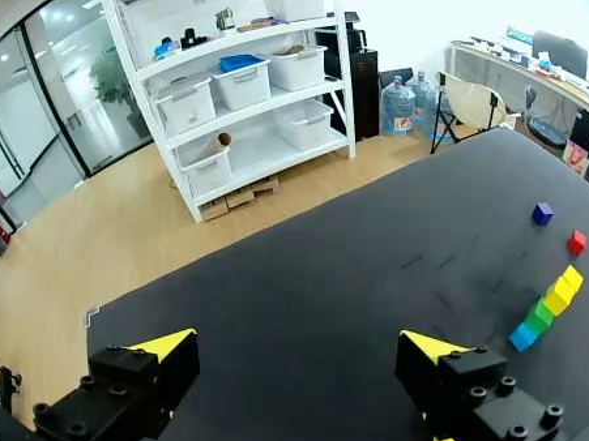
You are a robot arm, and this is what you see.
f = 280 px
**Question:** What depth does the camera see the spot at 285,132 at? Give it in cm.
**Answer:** 172.0 centimetres

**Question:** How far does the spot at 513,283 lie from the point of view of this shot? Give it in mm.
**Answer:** 307 millimetres

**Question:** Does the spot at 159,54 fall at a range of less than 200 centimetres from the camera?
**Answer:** yes

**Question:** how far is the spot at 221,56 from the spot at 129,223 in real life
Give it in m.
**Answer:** 1.299 metres

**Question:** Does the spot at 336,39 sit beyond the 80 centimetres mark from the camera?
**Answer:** yes

